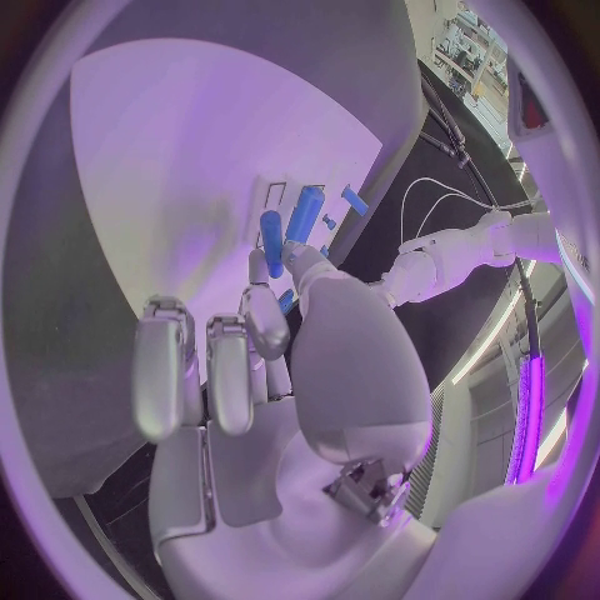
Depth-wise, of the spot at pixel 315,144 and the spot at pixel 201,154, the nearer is the spot at pixel 201,154.
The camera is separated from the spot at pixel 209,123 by 63 millimeters.
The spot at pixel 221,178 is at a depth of 92 millimeters.
